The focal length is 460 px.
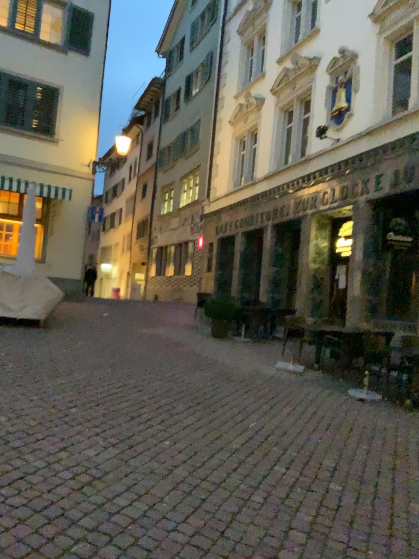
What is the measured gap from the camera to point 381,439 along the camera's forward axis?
14.6 feet

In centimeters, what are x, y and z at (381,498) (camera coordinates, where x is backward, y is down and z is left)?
(-327, 158, -122)

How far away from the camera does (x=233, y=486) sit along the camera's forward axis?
307cm

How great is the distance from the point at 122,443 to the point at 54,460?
59 centimetres

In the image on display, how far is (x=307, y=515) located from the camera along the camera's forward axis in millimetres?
2828

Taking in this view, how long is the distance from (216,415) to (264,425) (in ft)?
1.59

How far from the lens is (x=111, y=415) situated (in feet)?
13.4

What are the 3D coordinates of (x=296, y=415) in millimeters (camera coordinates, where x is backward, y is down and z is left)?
(-4773, 1454, -906)

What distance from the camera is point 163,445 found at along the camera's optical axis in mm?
3592

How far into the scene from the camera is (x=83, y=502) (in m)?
2.59

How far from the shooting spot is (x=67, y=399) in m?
4.28

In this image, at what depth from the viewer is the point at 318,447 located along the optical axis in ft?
13.1

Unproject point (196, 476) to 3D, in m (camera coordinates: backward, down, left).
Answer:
(-3.15, 1.38, 0.08)

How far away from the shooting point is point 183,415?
174 inches
